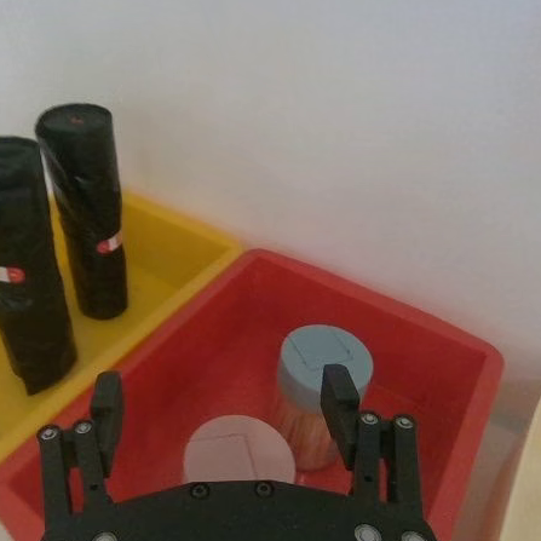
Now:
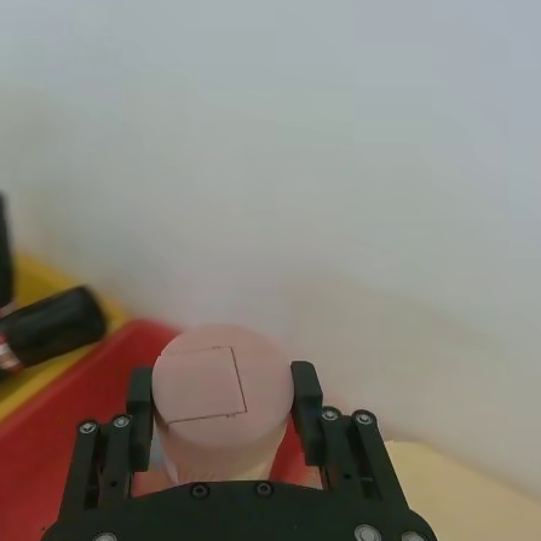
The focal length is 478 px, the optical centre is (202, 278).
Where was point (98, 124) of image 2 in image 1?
[205, 22]
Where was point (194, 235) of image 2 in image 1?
[324, 143]
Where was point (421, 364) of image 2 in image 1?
out of view
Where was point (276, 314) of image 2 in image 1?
[429, 229]
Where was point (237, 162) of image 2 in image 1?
[389, 39]
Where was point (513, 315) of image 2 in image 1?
out of view
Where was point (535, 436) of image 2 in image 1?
out of view
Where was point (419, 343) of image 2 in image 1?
out of view
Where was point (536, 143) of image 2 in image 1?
out of view
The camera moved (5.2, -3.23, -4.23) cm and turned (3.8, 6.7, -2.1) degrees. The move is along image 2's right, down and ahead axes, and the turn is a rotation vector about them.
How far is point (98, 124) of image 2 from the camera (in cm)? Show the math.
In image 1: (205, 22)
Lens distortion: small
Without the rotation = (205, 22) rotated by (-3.8, -6.7, 2.1) degrees = (158, 60)
Shift in y = 60 - 124 = -64 px
Pixels from centre = 60 - 278 = -218 px
Depth = (focal length * move down - pixels from centre * move ahead) / shift = (478 * (-3.23) - (-218) * (-4.23)) / (-64) = (-1543.94 - 922.14) / (-64) = -2466.08 / (-64) = 38.5 cm
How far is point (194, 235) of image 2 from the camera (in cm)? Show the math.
In image 1: (324, 143)
Lens distortion: small
Without the rotation = (324, 143) rotated by (-3.8, -6.7, 2.1) degrees = (269, 183)
Shift in x = 269 - 194 = 75 px
Pixels from centre = 269 - 202 = 67 px
Depth = (focal length * move right - pixels from centre * move ahead) / shift = (478 * 5.2 - 67 * (-4.23)) / 75 = (2485.6 - (-283.41)) / 75 = 2769.01 / 75 = 36.9 cm
